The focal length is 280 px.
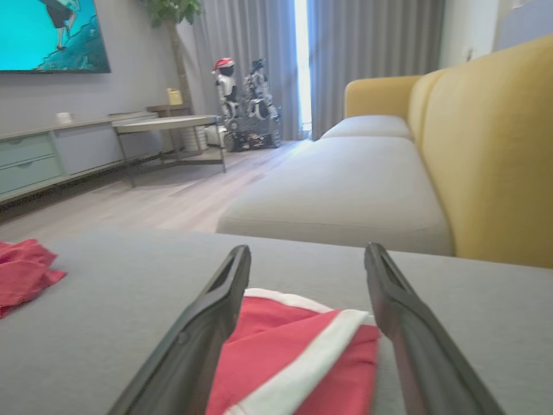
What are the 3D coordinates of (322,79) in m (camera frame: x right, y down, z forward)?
(0.568, -1.567, 3.558)

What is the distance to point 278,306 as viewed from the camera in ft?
0.760

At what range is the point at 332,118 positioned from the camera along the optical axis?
144.18 inches

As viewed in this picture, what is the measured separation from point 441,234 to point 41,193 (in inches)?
110.44

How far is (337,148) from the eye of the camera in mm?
1208

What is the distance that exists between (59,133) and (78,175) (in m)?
0.308

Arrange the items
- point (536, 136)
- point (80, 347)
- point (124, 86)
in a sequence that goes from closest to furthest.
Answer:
point (80, 347) → point (536, 136) → point (124, 86)

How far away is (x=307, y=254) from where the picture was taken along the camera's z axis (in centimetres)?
42.3

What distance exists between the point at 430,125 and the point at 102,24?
3.010m

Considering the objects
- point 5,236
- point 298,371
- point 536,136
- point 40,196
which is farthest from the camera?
point 40,196

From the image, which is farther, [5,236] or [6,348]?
[5,236]

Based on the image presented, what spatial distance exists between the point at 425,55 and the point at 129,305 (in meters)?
3.724

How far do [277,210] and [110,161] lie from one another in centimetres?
230.9

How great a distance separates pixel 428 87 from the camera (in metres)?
1.429

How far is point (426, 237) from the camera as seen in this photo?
562mm

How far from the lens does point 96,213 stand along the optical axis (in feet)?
6.110

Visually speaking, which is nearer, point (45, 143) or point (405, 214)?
point (405, 214)

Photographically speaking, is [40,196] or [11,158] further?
[40,196]

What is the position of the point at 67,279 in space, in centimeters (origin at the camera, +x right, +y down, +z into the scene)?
(-30.1, 10.4, 42.4)

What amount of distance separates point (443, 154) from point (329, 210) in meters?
0.422

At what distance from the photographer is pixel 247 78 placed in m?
3.500

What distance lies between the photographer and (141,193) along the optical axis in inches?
84.79

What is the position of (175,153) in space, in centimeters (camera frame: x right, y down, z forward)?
(-105.4, -56.4, 316.6)
